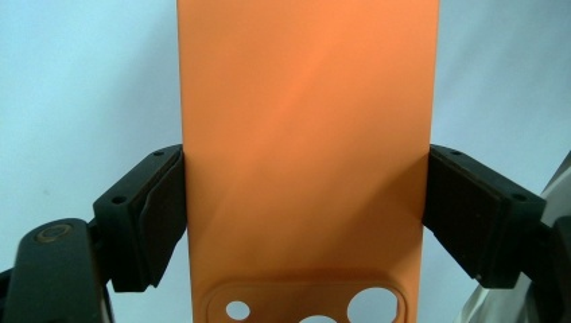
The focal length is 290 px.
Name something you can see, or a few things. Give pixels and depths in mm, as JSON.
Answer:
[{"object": "orange case", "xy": [306, 155], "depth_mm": 80}]

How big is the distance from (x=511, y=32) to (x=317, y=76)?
0.200 metres

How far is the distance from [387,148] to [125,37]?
6.58 inches

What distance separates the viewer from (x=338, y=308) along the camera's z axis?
3.42 inches

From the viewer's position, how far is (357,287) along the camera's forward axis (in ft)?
0.283

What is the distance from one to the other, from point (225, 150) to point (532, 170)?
229mm

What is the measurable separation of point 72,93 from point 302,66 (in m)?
0.160

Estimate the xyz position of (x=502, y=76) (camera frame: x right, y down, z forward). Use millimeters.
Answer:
(151, -58, 199)

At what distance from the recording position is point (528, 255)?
0.204ft

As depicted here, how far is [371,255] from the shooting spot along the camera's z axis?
8.5cm

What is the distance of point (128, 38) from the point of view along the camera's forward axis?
0.562ft

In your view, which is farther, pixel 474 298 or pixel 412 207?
pixel 474 298

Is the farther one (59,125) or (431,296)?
(431,296)

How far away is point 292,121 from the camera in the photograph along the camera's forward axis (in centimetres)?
7.9

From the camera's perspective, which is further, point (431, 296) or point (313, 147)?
point (431, 296)

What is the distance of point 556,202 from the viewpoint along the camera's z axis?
8.20 inches

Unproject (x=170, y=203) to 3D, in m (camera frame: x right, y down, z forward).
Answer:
(-0.029, 0.011, 0.075)

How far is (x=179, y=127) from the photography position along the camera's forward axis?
17.7 centimetres
